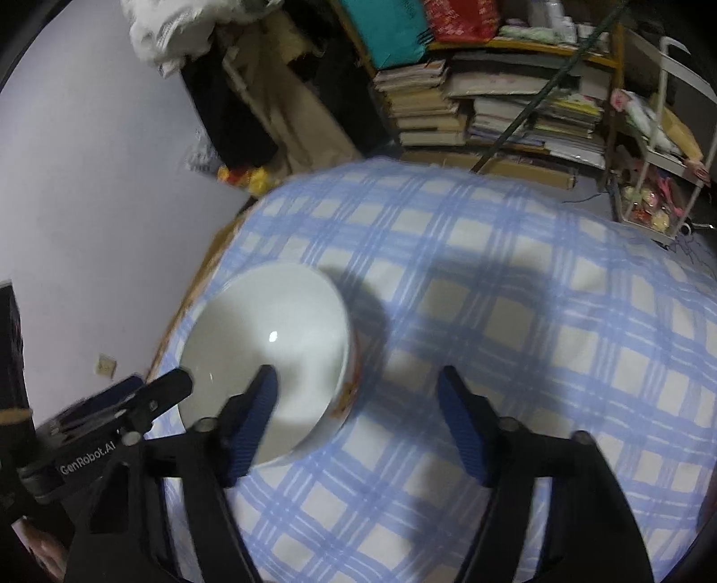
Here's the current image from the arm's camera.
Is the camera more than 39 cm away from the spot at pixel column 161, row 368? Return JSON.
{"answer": false}
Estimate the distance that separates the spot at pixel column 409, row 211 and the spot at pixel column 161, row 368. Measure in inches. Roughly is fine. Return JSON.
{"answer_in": 13}
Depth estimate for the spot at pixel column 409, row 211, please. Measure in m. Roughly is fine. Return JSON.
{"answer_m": 0.22}
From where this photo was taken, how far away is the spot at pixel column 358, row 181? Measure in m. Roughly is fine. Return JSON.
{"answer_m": 0.27}
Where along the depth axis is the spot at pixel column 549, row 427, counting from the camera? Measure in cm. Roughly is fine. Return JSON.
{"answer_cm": 11}
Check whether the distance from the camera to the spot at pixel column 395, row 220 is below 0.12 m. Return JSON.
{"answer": false}
